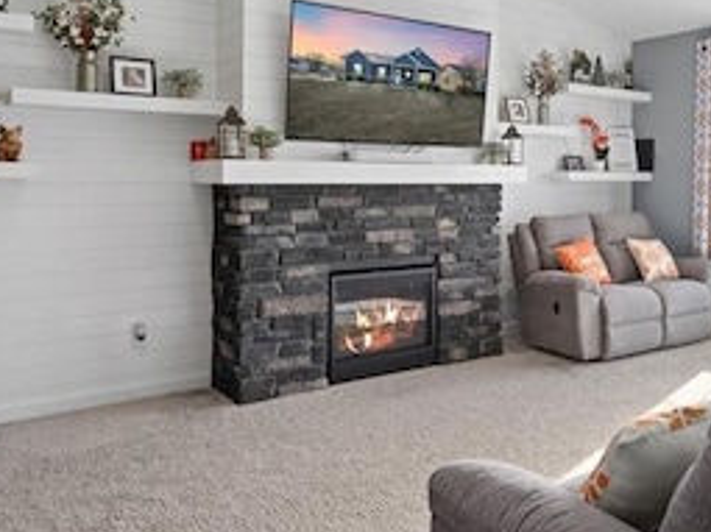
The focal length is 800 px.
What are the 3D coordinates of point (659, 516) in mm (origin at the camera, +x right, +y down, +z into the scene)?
(600, 495, 1541)

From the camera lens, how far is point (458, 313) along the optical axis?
5363 millimetres

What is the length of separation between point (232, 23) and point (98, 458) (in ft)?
7.63

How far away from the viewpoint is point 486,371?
509cm

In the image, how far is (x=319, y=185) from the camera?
190 inches

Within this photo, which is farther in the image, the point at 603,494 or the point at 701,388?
the point at 701,388

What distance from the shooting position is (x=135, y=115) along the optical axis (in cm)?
473

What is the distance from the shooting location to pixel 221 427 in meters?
4.33

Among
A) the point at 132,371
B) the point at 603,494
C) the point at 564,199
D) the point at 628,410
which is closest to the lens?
the point at 603,494

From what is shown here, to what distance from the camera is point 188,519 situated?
3.28m

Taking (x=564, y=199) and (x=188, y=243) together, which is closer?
(x=188, y=243)

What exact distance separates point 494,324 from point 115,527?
9.51 feet

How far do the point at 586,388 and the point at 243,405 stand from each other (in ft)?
6.25

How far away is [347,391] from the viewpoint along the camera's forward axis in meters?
4.81

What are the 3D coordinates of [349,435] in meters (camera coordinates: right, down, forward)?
(0.01, 0.80, 4.06)

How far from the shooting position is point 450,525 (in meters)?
1.84

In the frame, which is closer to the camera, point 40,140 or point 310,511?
point 310,511

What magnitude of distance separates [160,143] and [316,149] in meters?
0.84

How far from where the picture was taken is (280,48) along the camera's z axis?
182 inches

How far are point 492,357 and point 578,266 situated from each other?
90 centimetres

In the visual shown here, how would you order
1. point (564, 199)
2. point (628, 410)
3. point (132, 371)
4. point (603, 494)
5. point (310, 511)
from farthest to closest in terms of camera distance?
point (564, 199) → point (132, 371) → point (628, 410) → point (310, 511) → point (603, 494)

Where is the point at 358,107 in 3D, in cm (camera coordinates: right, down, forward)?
(4, -95, 481)

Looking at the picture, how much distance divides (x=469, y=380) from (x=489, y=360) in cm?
50
